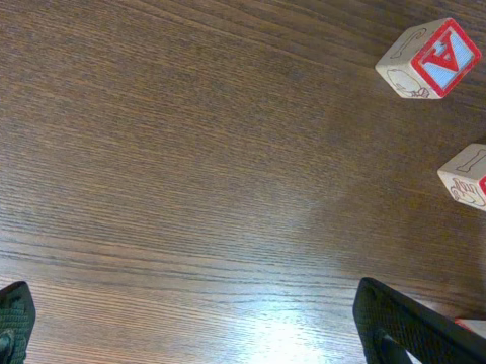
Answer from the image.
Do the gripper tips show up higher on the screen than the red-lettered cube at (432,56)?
No.
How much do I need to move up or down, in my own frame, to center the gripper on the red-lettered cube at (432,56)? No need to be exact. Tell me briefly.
Should be 57 mm up.
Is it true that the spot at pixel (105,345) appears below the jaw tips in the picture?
Yes.
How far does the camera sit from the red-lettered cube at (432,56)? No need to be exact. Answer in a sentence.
It's about 171 mm away.
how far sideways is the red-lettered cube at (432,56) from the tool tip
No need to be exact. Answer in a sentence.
I'd say 125 mm right.
